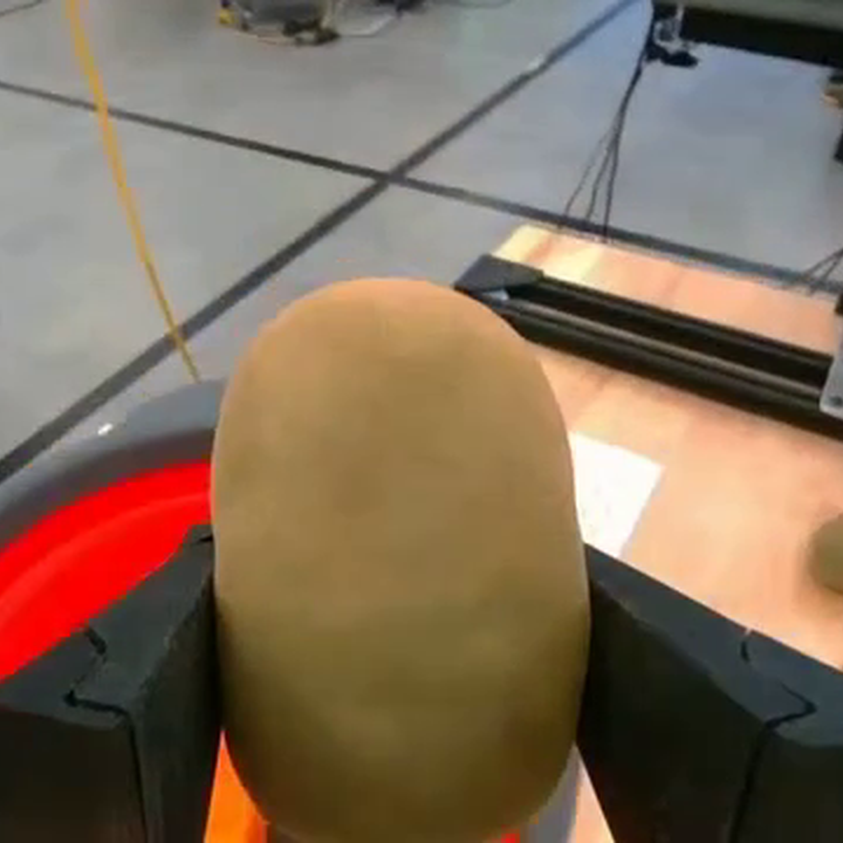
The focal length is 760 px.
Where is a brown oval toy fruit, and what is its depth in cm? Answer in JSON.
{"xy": [403, 593], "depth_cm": 7.9}
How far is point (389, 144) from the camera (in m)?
3.12
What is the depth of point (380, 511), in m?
0.08
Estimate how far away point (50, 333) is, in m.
2.30
